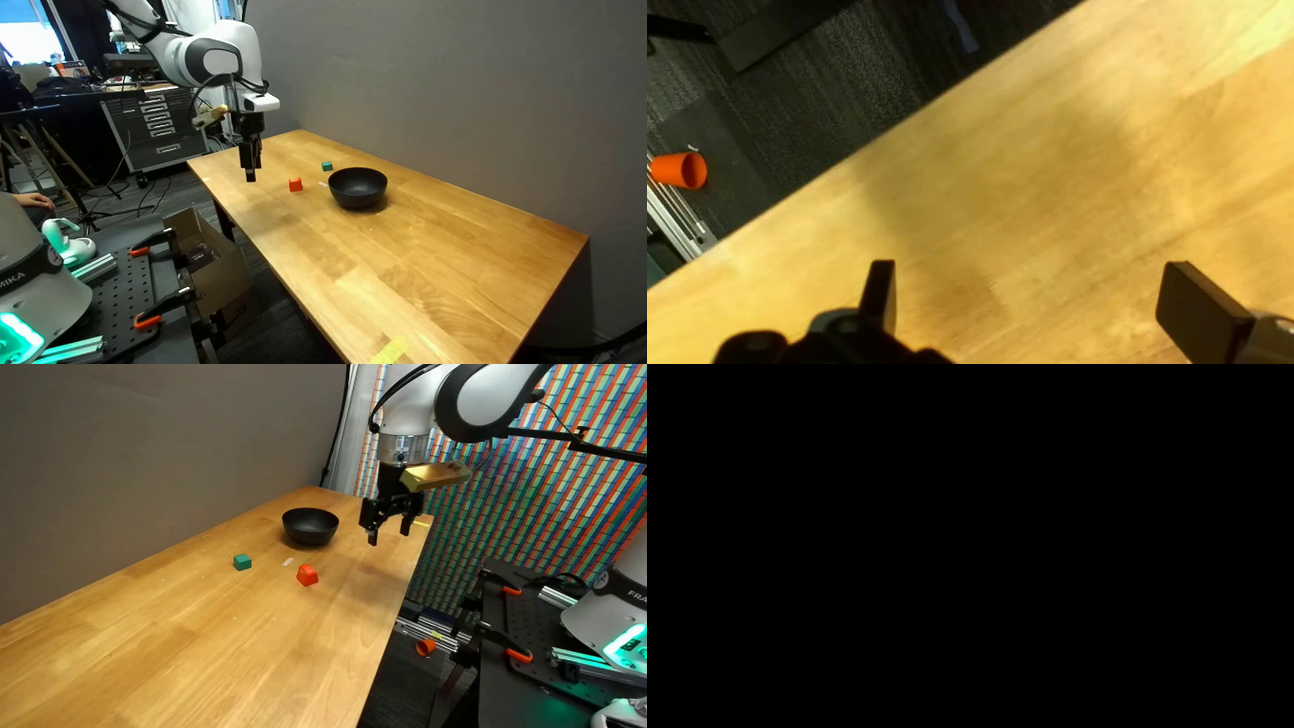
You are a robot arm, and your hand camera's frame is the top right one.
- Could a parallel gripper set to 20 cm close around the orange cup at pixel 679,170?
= Yep
